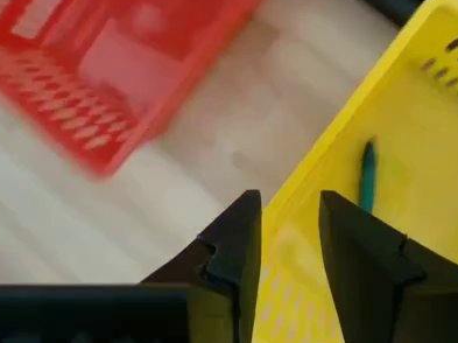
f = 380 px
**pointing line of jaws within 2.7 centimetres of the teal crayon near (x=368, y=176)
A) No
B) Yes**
A

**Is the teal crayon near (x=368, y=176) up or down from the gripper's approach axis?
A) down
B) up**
A

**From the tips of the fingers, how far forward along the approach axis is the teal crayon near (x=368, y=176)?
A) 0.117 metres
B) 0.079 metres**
B

